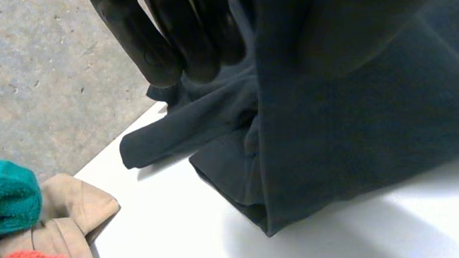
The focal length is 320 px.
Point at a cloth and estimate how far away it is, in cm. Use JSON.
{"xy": [9, 193], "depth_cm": 26.3}
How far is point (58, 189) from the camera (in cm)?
34.5
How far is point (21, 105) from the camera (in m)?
0.489
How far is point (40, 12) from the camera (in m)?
0.484
